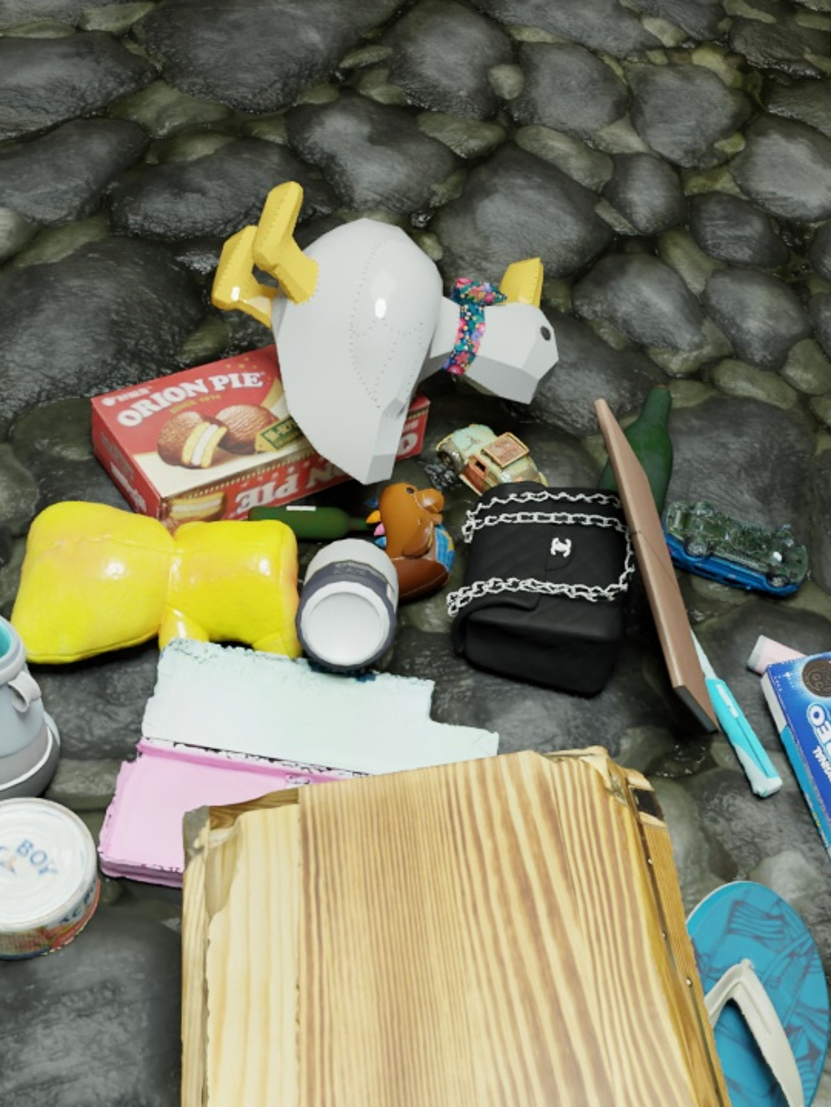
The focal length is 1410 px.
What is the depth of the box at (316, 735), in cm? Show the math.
Endpoints: (154, 692), (498, 752)
Physical span ≈ 22.0 cm
Span in pixels = √((498 - 154)² + (752 - 692)²) = 349 px
Distance from the camera = focal length × physical span / span in pixels = 1410 × 22.0 / 349 = 88.9 cm
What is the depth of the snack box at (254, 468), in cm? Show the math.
Endpoints: (117, 487), (426, 398)
Physical span ≈ 24.9 cm
Span in pixels = √((426 - 117)² + (487 - 398)²) = 322 px
Distance from the camera = focal length × physical span / span in pixels = 1410 × 24.9 / 322 = 109.0 cm
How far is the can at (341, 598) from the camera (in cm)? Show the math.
Endpoints: (347, 538), (347, 674)
Physical span ≈ 9.2 cm
Span in pixels = 674 - 538 = 136 px
Distance from the camera = focal length × physical span / span in pixels = 1410 × 9.2 / 136 = 95.4 cm
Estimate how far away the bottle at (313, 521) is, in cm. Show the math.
Endpoints: (248, 517), (377, 523)
Physical span ≈ 9.7 cm
Span in pixels = √((377 - 248)² + (523 - 517)²) = 129 px
Distance from the camera = focal length × physical span / span in pixels = 1410 × 9.7 / 129 = 106.0 cm
